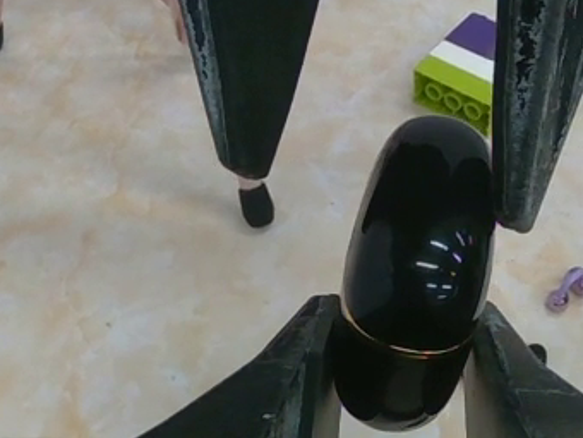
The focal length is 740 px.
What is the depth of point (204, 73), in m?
0.125
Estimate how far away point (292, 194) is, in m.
0.486
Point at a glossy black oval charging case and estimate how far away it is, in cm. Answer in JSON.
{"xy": [419, 243], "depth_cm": 11.0}
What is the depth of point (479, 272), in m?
0.113
